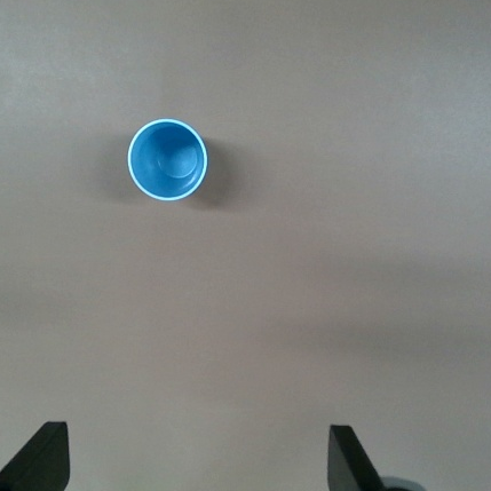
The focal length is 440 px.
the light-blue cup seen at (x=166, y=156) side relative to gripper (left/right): left
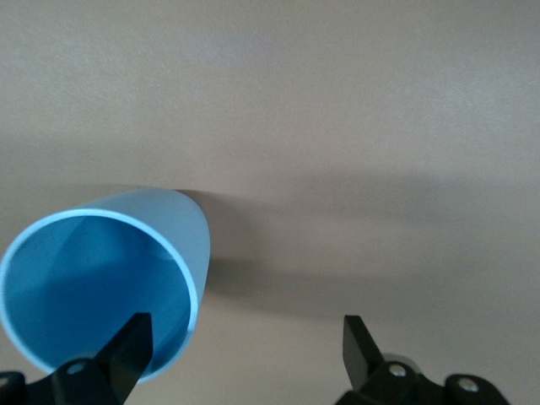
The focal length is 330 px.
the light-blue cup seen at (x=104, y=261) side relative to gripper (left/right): left
